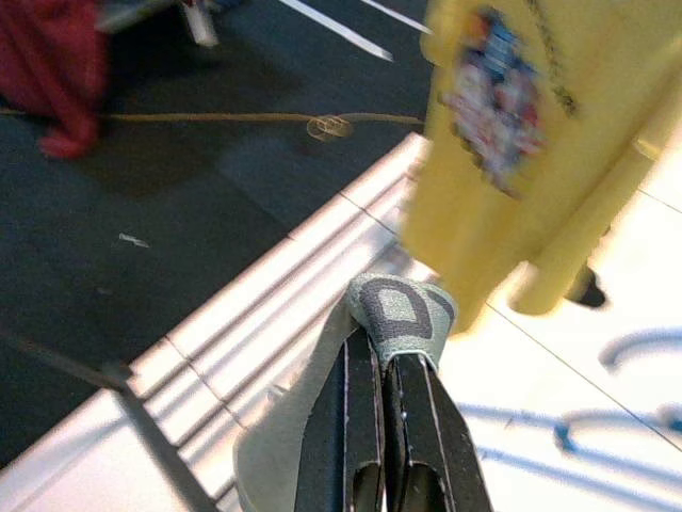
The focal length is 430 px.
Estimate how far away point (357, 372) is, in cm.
8.5
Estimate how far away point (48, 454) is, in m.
0.833
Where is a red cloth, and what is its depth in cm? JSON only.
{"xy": [53, 50], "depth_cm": 100.6}
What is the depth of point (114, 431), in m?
0.853
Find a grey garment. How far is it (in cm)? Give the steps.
Pixel: (408, 315)
Edges: (359, 322), (453, 322)
Apparent size = 453 − 359 = 94 px
Physical size ≈ 2.2 cm
Depth = focal length × physical size / apparent size = 430 × 2.2 / 94 = 10.1 cm
